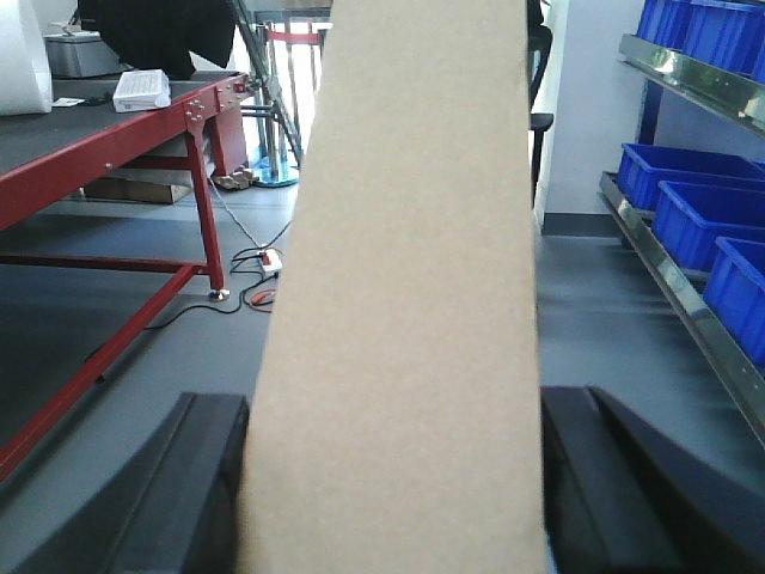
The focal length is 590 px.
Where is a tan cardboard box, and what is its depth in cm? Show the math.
Position in the image: (407, 300)
Endpoints: (280, 287), (534, 287)
Apparent size = 534 - 280 = 254 px
True size ≈ 4.3 cm
Distance = focal length × true size / apparent size = 590 × 4.3 / 254 = 10.0 cm
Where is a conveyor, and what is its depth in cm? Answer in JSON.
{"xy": [72, 136], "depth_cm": 150.1}
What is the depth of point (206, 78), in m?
2.307
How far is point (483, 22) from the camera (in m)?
0.124
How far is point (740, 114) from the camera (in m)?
1.427
